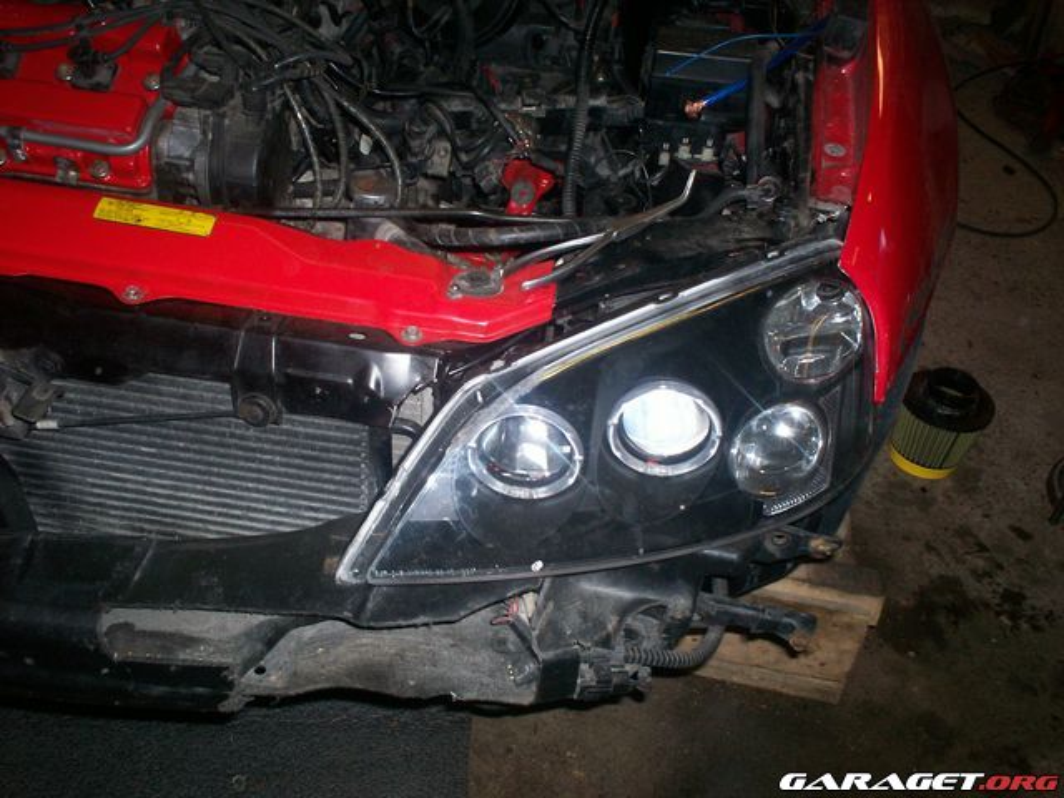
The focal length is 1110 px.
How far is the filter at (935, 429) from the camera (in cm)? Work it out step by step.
Opposite edges: (964, 370), (918, 478)
Actual span ≈ 19.2 cm
Apparent span = √((964 − 918)² + (478 − 370)²) = 117 px
Distance = focal length × actual span ÷ apparent span = 1110 × 19.2 ÷ 117 = 182.2 cm
